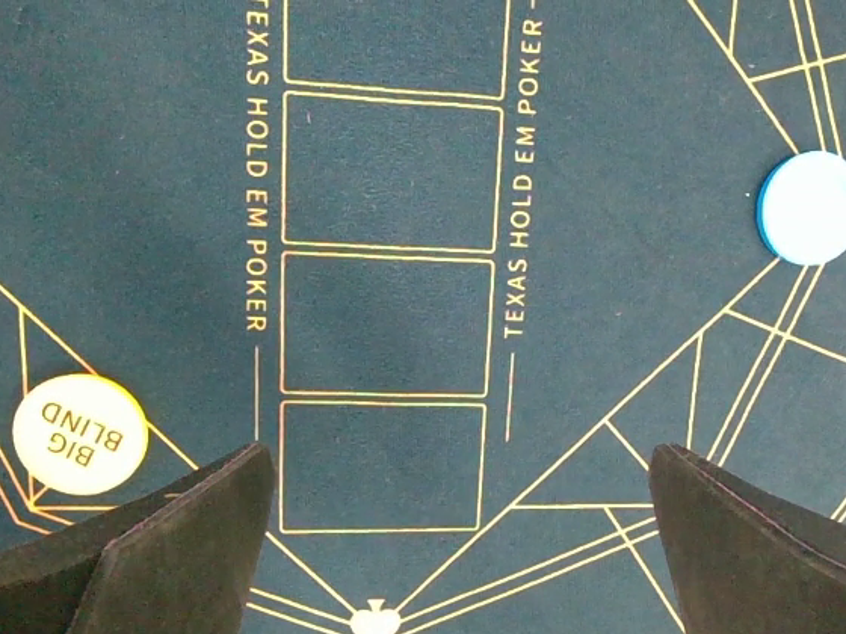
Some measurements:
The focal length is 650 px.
1. Along the image's horizontal, which way should someone push the blue small-blind disc at 812,192 to move it toward the yellow disc at 77,418, right or left? Answer in JSON.
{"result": "left"}
2. If this photo were printed on thin paper, held up to a light and viewed from the back, on which side would the blue small-blind disc at 812,192 be: right or left? Answer in JSON.
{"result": "left"}
3. In an image editor, if I drag the yellow disc at 77,418 horizontally until it overlaps the gripper, which direction, right or left, do I drag? Answer in JSON.
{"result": "right"}
